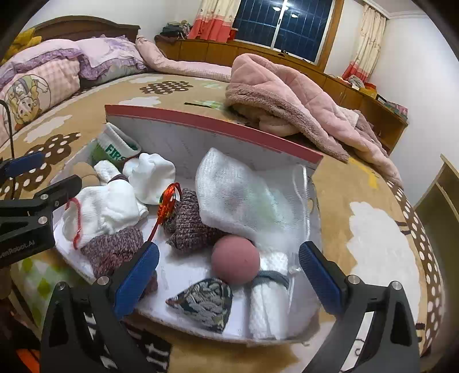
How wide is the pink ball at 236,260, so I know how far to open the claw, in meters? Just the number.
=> 0.040
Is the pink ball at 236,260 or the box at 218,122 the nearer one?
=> pink ball
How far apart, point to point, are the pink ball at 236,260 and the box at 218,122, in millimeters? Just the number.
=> 127
